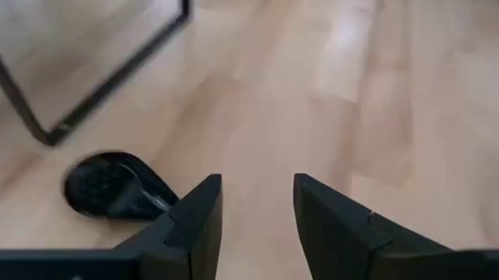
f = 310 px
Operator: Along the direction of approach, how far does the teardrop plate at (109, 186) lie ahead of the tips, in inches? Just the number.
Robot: 3.2
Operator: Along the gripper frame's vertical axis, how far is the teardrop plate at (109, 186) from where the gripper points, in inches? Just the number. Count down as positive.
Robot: 1.7
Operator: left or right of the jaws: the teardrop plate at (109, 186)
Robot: left
